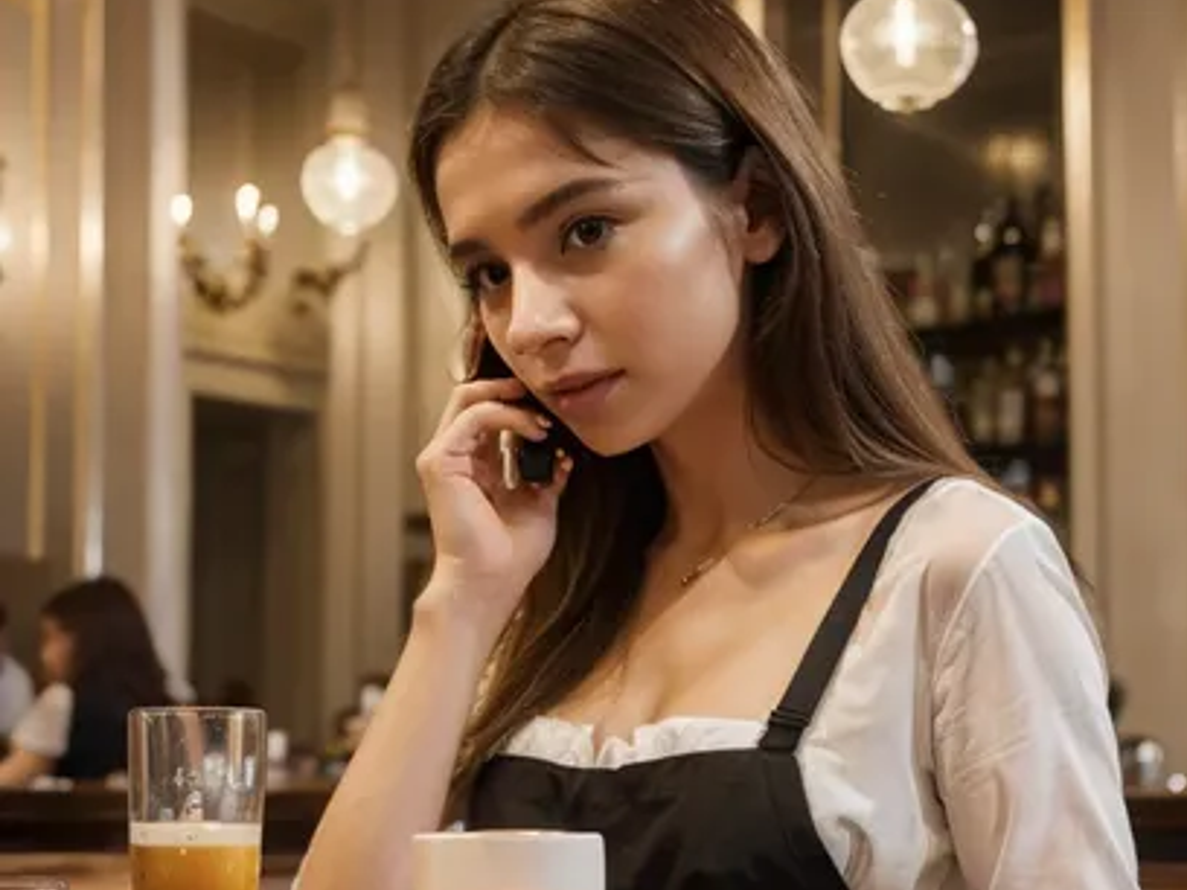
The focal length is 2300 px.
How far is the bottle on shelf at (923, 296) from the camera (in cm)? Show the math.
Endpoints: (923, 253), (923, 328)
Actual size ≈ 21.8 cm
Size in the image = 328 - 253 = 75 px
Depth = focal length × actual size / size in the image = 2300 × 21.8 / 75 = 668.5 cm
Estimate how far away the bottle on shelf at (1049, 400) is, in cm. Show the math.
Endpoints: (1045, 338), (1051, 447)
Actual size ≈ 30.5 cm
Size in the image = √((1051 - 1045)² + (447 - 338)²) = 109 px
Depth = focal length × actual size / size in the image = 2300 × 30.5 / 109 = 643.6 cm
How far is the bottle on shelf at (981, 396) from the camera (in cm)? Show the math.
Endpoints: (985, 359), (981, 445)
Actual size ≈ 24.9 cm
Size in the image = √((985 - 981)² + (445 - 359)²) = 86 px
Depth = focal length × actual size / size in the image = 2300 × 24.9 / 86 = 665.9 cm
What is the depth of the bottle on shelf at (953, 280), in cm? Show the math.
Endpoints: (953, 247), (953, 325)
Actual size ≈ 22.7 cm
Size in the image = 325 - 247 = 78 px
Depth = focal length × actual size / size in the image = 2300 × 22.7 / 78 = 669.4 cm
